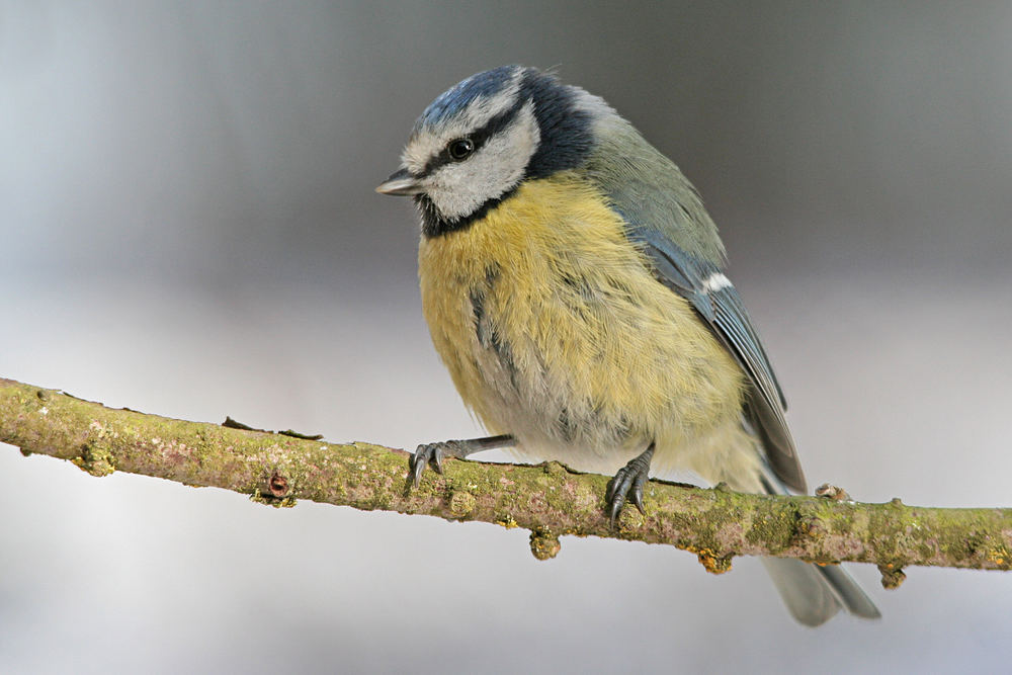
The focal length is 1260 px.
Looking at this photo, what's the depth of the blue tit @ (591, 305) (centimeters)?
That's 19.9 centimeters.
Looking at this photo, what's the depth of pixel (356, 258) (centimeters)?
That's 28.5 centimeters.
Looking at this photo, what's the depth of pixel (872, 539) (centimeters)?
That's 18.0 centimeters.
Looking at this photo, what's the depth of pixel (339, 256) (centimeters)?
That's 28.5 centimeters.
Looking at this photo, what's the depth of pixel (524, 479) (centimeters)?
That's 18.4 centimeters.
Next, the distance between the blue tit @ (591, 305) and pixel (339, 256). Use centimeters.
It's about 10.1 centimeters.
